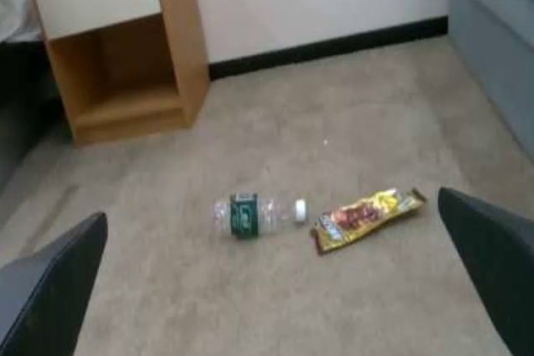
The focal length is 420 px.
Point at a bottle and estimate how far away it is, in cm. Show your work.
Position in the image: (245, 215)
Opposite edges: (213, 216), (306, 216)
Size in pixels = 306 − 213 = 93 px
True size ≈ 18.1 cm
Distance from the camera = focal length × true size / size in pixels = 420 × 18.1 / 93 = 81.7 cm
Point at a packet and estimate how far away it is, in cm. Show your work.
Position in the image: (338, 227)
Opposite edges: (315, 237), (421, 194)
Size in pixels = √((421 − 315)² + (237 − 194)²) = 114 px
True size ≈ 20.6 cm
Distance from the camera = focal length × true size / size in pixels = 420 × 20.6 / 114 = 75.9 cm
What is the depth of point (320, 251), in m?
0.755
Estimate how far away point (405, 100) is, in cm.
110.8
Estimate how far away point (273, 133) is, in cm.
113.9
